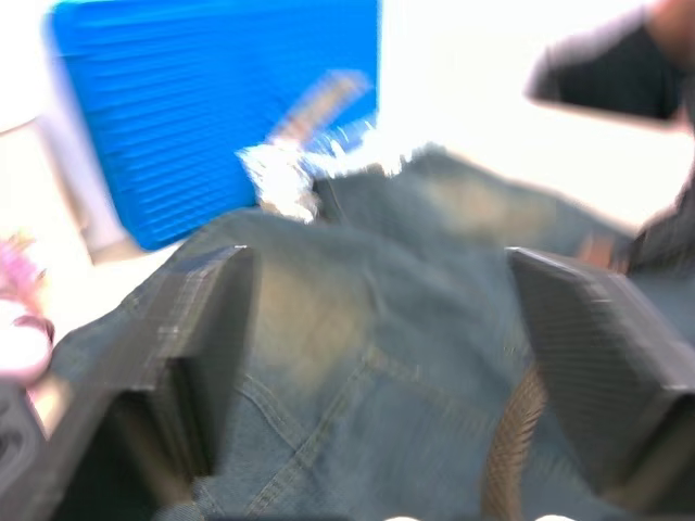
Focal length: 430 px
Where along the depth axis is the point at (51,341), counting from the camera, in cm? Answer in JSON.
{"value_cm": 32.3}
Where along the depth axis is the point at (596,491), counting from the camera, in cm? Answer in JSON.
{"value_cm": 7.3}
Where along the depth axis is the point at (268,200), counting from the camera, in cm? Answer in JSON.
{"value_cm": 45.1}
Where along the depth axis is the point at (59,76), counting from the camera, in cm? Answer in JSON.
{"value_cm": 36.3}
